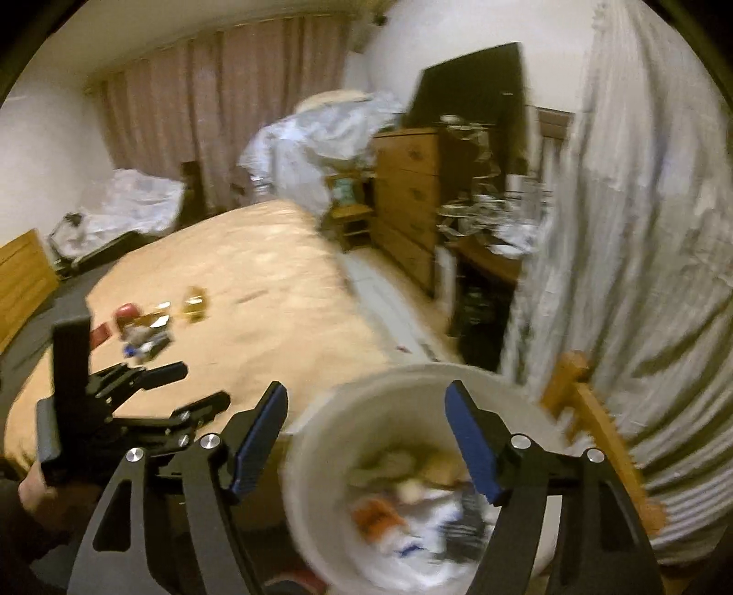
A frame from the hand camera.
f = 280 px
Estimate depth: the wooden chair @ (591, 421). Report lengths in inches. Roughly is fine.
=> About 9 inches
Estimate depth: the spot at pixel (136, 404). Report lengths in inches. Roughly is fine.
=> About 12 inches
Estimate depth: the spot at pixel (490, 492). Report lengths in inches. Roughly is fine.
=> About 3 inches
Estimate depth: the spot at pixel (349, 328). Report lengths in inches. Roughly is fine.
=> About 16 inches
Estimate depth: the spot at pixel (413, 504). Report lengths in inches. Roughly is fine.
=> About 12 inches
Estimate depth: the spot at pixel (267, 151). Report lengths in inches. Roughly is fine.
=> About 75 inches
Give the 3D distance separating the wooden chair @ (591, 421) and the spot at pixel (136, 404). Report lengths in inches. Roughly is fine.
=> About 24 inches
What is the distance between the camera and the spot at pixel (381, 477) (inches)? Roughly is fine.
=> About 13 inches
